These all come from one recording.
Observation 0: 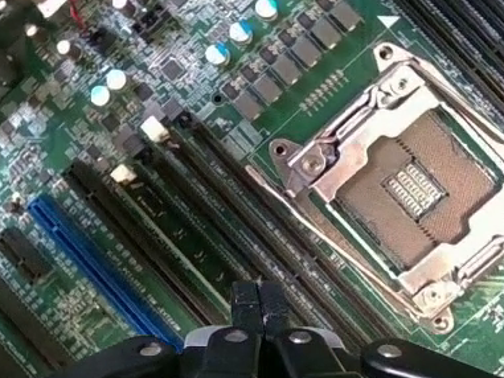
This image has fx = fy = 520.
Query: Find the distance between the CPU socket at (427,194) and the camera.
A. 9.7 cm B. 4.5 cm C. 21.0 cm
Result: C. 21.0 cm
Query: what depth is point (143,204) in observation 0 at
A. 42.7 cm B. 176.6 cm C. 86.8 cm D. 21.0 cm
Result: D. 21.0 cm
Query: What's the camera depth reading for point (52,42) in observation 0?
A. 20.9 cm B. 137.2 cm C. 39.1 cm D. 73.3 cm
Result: A. 20.9 cm
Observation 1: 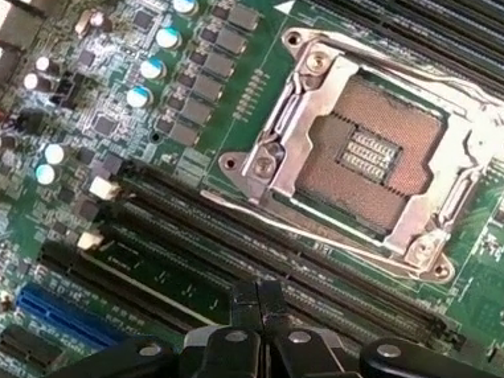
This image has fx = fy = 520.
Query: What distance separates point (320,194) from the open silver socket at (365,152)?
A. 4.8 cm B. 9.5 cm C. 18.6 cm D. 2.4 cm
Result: D. 2.4 cm
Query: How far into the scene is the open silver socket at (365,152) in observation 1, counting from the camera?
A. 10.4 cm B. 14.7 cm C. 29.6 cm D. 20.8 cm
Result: D. 20.8 cm
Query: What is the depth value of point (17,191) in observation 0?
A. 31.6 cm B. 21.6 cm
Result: B. 21.6 cm
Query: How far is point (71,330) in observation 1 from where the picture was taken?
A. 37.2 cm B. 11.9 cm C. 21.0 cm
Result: C. 21.0 cm
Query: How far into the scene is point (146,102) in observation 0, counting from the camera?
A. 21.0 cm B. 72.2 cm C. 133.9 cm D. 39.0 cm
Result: A. 21.0 cm
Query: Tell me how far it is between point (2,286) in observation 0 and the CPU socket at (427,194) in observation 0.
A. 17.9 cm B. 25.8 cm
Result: A. 17.9 cm
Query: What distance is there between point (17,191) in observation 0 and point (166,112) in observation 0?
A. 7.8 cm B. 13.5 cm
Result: A. 7.8 cm
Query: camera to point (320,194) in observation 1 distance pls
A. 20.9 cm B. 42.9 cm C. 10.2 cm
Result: A. 20.9 cm
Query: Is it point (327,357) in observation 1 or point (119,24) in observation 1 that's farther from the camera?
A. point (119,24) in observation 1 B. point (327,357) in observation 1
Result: A. point (119,24) in observation 1
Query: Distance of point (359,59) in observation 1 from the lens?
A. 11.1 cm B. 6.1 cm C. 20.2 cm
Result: C. 20.2 cm
